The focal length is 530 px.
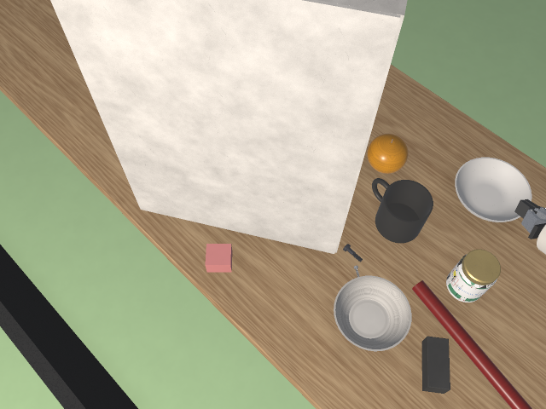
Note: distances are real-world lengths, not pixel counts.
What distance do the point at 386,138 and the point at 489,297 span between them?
346mm

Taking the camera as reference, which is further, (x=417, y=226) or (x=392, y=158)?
(x=392, y=158)

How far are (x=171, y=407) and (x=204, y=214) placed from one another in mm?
783

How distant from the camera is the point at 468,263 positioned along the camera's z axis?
866mm

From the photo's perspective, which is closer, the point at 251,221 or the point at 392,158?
the point at 251,221

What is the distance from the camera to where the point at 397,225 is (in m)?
0.935

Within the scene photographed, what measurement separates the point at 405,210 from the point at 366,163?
0.423ft

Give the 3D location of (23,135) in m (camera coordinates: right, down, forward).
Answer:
(-0.923, -0.257, 1.953)

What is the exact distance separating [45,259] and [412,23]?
173.4 centimetres

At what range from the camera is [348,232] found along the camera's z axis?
1.000 m

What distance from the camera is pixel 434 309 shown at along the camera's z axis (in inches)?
35.63

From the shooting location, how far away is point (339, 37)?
53.7 centimetres

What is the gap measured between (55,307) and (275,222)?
1020mm

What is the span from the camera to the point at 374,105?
610 mm

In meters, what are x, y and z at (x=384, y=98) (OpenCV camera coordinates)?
(0.245, -0.234, 1.162)

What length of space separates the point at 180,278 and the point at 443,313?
982 millimetres

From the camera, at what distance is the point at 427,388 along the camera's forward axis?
83.6cm

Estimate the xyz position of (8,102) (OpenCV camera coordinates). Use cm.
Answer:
(-101.4, -39.1, 202.7)

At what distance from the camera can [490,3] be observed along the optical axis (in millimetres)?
2333

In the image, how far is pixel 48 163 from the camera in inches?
74.54
